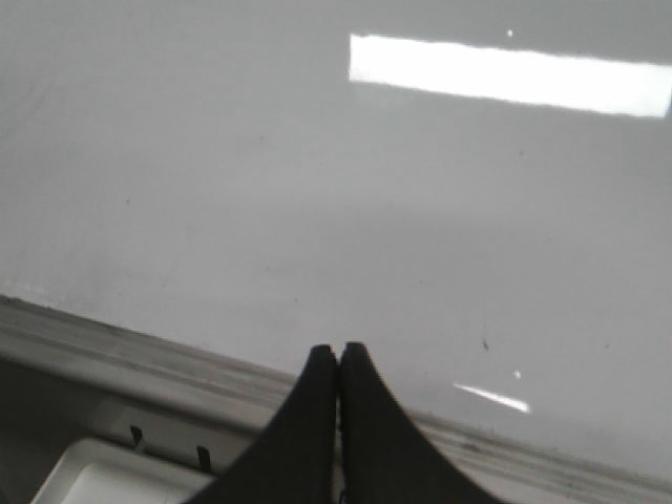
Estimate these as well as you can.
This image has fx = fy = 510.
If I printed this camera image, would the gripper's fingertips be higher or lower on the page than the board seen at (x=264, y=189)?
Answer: Lower
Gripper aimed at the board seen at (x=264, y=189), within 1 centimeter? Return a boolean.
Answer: False
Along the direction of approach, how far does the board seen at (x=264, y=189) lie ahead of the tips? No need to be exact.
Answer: 9 centimeters
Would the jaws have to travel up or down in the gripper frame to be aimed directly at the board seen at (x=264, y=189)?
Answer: Up
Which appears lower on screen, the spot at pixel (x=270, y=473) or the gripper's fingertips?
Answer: The spot at pixel (x=270, y=473)
